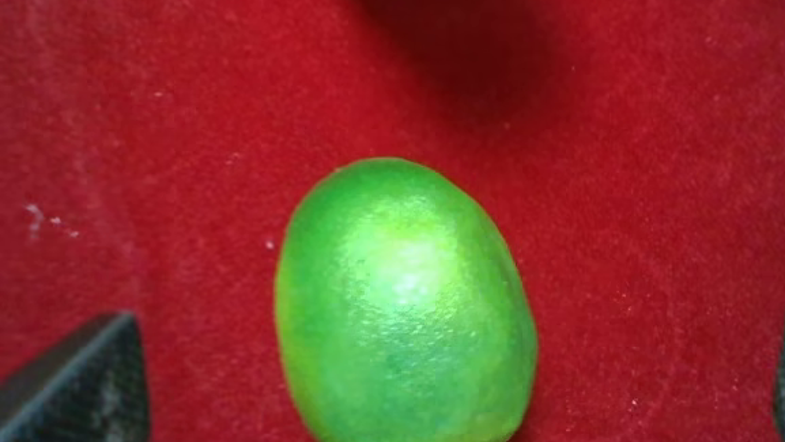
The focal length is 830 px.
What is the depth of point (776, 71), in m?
0.287
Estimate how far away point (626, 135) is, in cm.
27.2
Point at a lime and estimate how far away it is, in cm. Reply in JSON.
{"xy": [404, 316], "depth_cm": 18.4}
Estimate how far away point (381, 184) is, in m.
0.204
